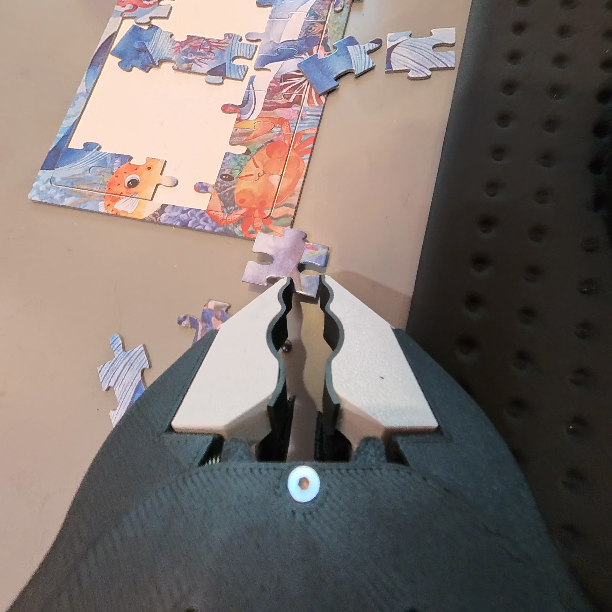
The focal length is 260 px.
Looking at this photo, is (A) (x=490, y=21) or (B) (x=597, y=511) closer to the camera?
(B) (x=597, y=511)

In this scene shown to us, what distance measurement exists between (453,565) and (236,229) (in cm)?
17.8

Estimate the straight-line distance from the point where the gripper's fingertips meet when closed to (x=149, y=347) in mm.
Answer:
111

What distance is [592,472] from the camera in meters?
0.107

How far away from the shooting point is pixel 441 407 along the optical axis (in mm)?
68

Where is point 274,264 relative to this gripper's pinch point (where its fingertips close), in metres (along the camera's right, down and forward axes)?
(-0.019, -0.010, 0.007)

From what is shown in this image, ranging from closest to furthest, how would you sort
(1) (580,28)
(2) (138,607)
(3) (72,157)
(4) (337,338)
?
1. (2) (138,607)
2. (4) (337,338)
3. (1) (580,28)
4. (3) (72,157)

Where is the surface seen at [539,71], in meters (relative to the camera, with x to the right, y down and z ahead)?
(0.133, -0.134, 0.147)

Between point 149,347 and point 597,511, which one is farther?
point 149,347

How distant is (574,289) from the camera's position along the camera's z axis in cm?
12.2

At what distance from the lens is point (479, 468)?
0.055 m

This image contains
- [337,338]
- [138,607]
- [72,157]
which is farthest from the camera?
[72,157]

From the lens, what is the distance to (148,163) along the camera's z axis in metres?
0.196

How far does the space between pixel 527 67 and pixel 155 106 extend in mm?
257

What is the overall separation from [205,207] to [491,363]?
0.644ft

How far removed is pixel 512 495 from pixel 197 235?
195mm

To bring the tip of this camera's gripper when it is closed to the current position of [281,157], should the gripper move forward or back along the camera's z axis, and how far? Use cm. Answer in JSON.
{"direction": "forward", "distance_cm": 3.0}

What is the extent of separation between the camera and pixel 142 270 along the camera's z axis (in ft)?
0.590

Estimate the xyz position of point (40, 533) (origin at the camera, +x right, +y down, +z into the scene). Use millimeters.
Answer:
(-158, 135, 153)

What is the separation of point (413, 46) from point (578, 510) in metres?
0.283

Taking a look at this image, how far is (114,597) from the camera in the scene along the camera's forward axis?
0.037m

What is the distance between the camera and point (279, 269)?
6.21 inches

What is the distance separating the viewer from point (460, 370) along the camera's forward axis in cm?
12.2

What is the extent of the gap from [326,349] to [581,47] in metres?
0.225

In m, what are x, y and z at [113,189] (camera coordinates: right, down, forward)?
(-0.146, -0.089, 0.195)

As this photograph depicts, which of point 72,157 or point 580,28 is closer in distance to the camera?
point 580,28

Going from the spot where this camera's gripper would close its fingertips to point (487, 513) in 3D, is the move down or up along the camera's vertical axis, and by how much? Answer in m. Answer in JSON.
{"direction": "down", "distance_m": 0.055}
